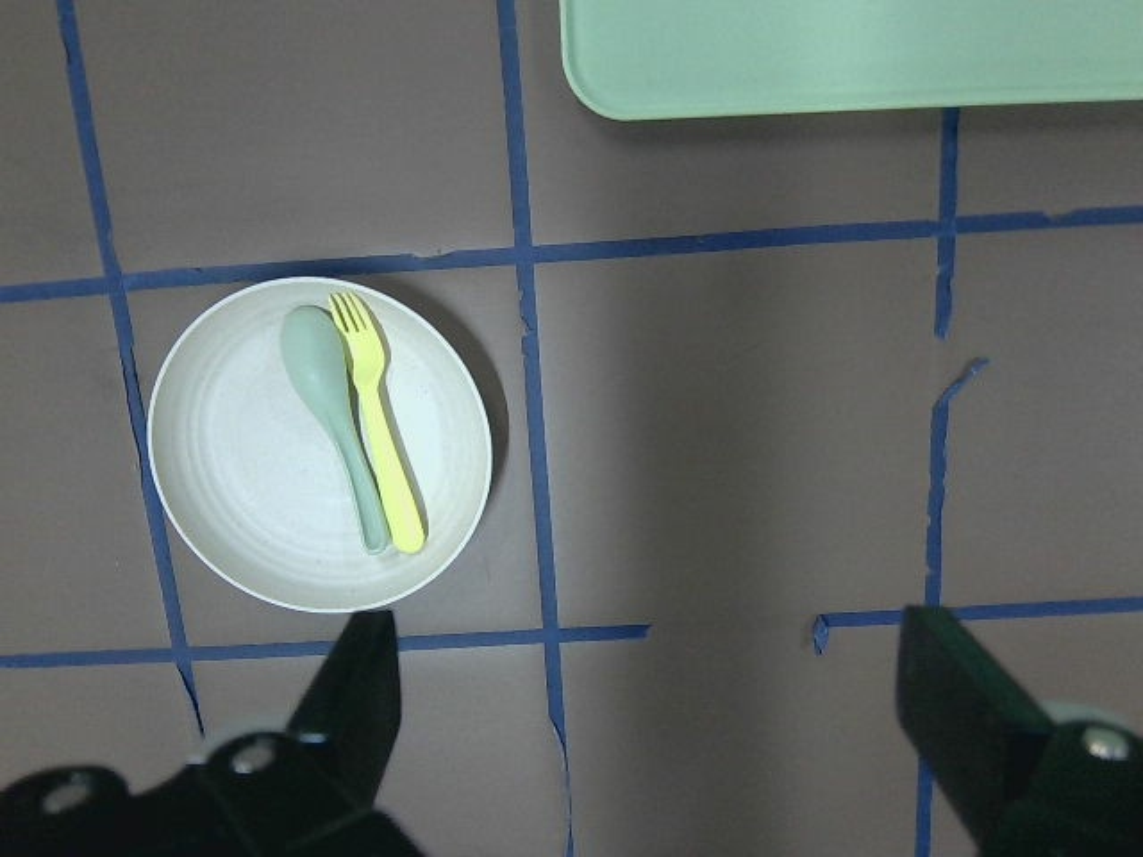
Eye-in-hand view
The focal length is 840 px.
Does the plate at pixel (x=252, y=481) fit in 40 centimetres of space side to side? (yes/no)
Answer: yes
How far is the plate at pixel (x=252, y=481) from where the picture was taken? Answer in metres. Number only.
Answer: 0.512
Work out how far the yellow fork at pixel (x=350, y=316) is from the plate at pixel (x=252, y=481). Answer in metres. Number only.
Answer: 0.125
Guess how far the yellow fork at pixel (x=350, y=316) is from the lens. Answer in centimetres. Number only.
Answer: 47.4
